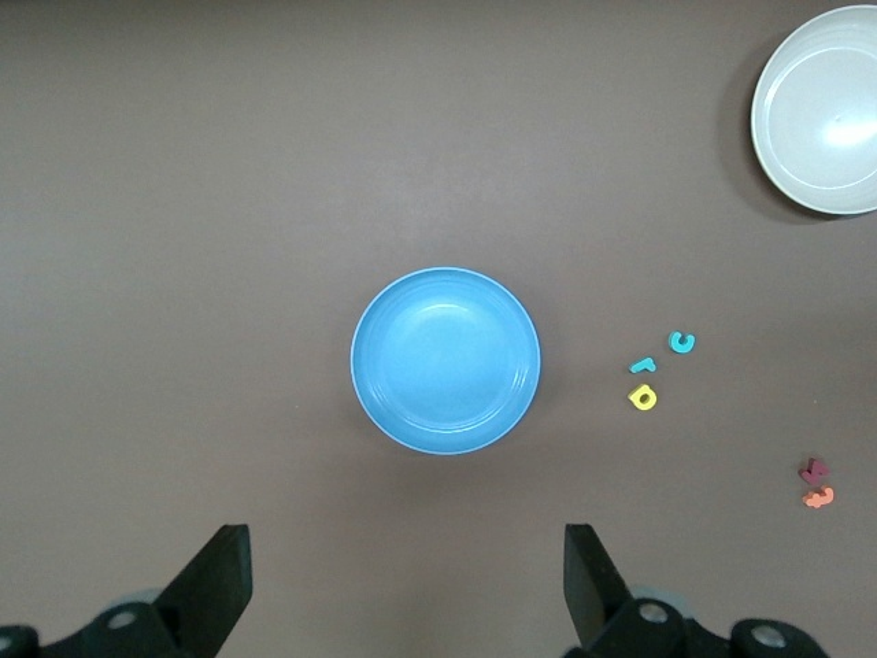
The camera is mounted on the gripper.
To line the gripper up with the blue plate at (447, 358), it should move 15 mm right and 2 mm up.
In the gripper's forward direction, the gap from the tips to the blue plate measures 407 mm.
